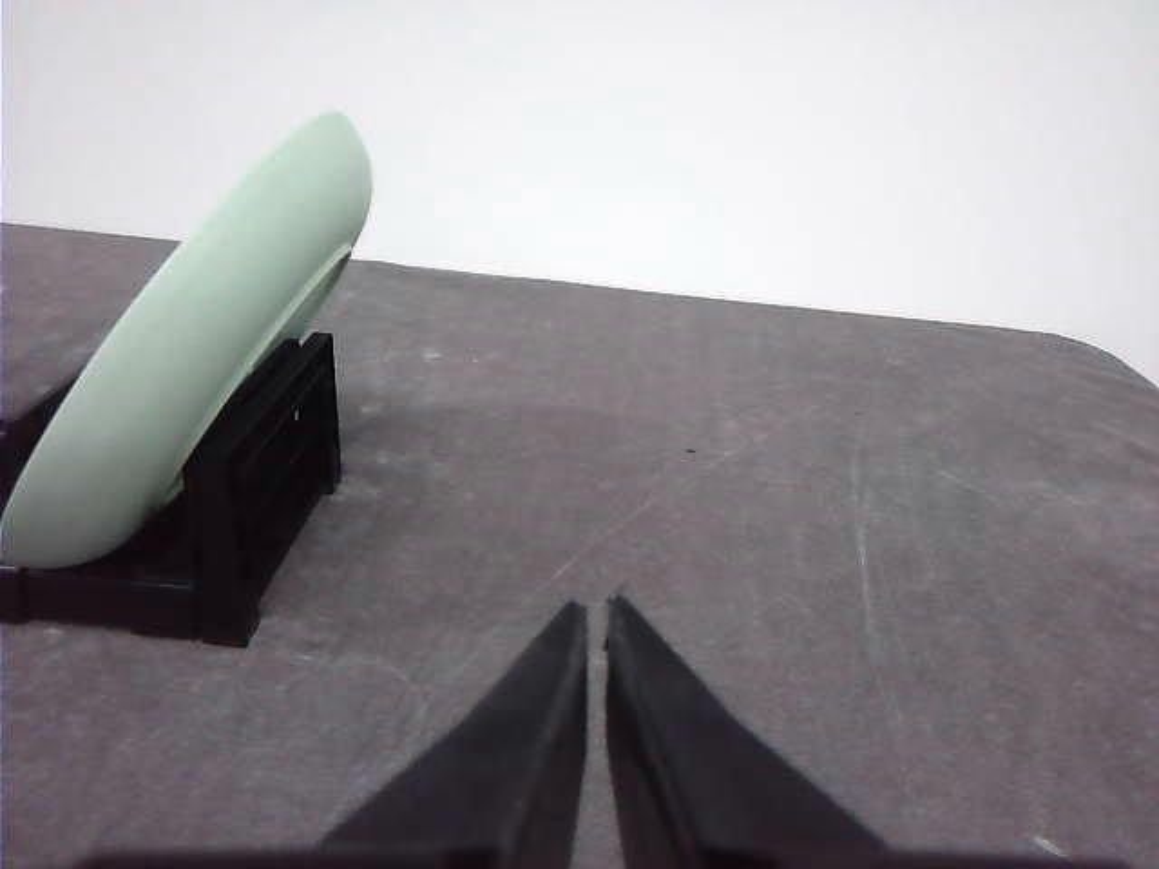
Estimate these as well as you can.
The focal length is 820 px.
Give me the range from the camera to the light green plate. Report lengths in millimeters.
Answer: approx. 238 millimetres
